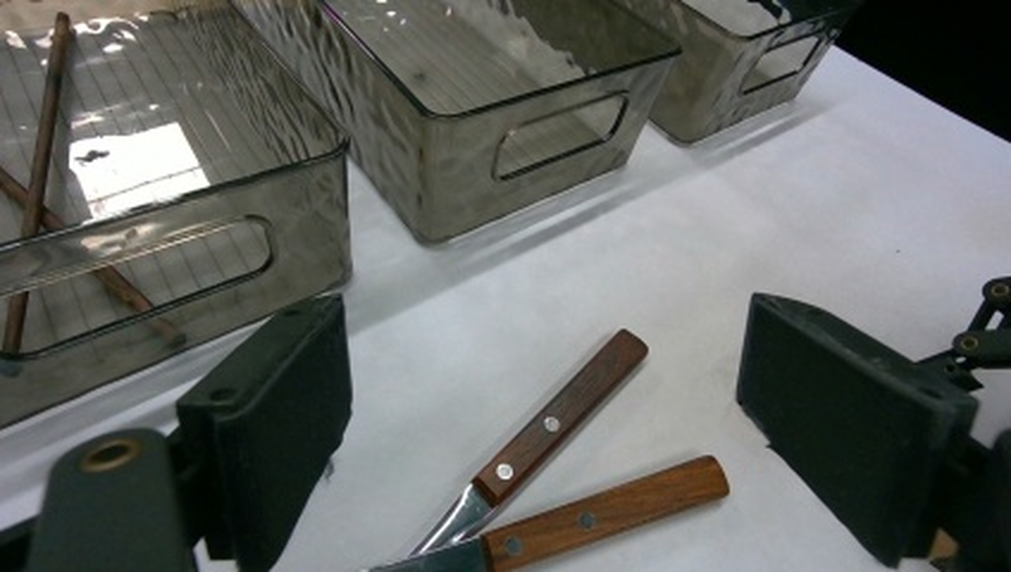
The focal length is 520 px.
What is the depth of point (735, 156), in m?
0.349
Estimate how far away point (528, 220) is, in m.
0.279
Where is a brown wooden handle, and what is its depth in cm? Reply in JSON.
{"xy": [647, 499], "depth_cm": 18.9}
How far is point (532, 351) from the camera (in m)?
0.230
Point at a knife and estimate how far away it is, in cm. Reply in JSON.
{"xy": [499, 480], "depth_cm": 18.5}
